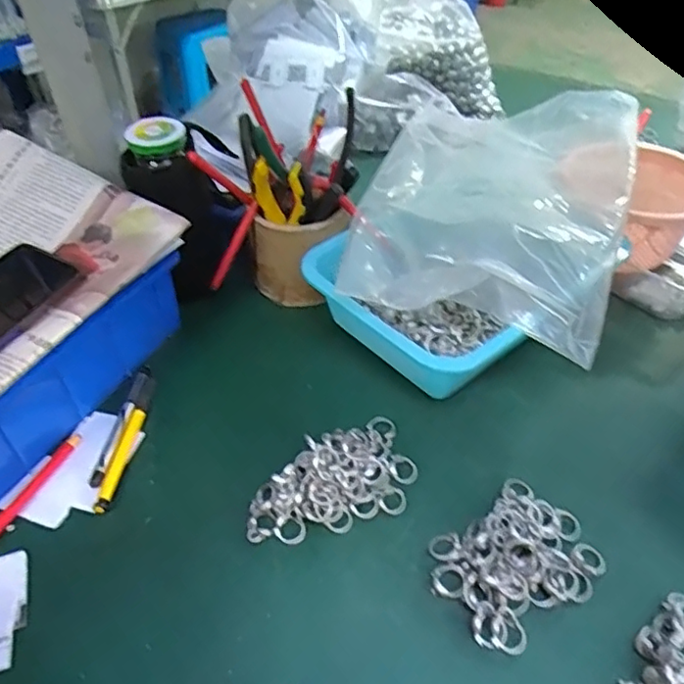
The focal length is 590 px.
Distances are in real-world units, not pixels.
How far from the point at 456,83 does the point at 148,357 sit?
58.4 centimetres

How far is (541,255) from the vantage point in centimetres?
44.5

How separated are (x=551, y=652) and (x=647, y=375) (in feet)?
0.914

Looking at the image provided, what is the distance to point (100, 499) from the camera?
0.429 meters

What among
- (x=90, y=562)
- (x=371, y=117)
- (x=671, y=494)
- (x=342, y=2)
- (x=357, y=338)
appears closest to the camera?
(x=90, y=562)

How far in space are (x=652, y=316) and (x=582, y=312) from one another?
19.5 cm

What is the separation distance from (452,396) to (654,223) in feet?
0.830

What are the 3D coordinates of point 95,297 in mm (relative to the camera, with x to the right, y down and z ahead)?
(-178, -32, 426)

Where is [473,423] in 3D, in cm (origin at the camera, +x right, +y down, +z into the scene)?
(10.9, 6.8, 48.8)

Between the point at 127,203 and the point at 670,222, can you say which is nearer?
the point at 127,203

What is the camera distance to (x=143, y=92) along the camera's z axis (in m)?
2.363

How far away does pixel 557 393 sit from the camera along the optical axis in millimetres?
507

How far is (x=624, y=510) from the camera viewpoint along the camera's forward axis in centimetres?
42.9

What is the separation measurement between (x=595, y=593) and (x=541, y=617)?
4.1 cm

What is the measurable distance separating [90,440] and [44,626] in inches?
5.67

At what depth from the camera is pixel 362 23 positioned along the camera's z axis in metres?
0.652

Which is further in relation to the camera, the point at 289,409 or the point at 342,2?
the point at 342,2

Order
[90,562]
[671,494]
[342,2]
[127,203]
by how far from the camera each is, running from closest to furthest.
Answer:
[90,562], [671,494], [127,203], [342,2]

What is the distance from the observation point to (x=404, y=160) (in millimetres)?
594

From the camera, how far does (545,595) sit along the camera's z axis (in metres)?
0.375

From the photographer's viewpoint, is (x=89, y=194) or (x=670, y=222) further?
(x=670, y=222)

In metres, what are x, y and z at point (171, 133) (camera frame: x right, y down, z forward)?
(-0.139, -0.171, 0.485)

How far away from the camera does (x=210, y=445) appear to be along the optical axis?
18.41 inches
